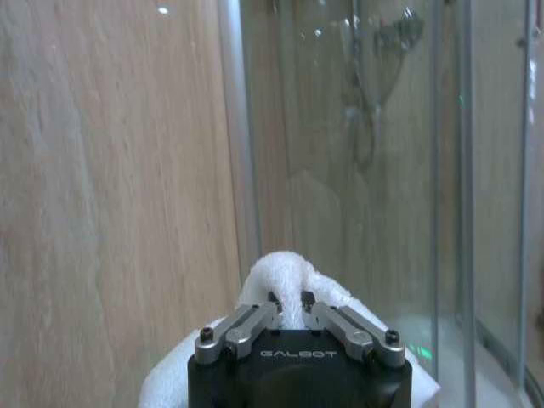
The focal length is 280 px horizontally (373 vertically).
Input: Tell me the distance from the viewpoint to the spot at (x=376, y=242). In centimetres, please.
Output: 56.5 centimetres
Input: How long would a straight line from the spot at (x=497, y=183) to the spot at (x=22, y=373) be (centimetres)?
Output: 122.7 centimetres
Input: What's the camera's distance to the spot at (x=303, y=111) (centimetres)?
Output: 53.9 centimetres
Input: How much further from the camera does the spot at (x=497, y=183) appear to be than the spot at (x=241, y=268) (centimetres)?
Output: 41.4 centimetres
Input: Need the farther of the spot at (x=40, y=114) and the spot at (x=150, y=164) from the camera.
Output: the spot at (x=150, y=164)
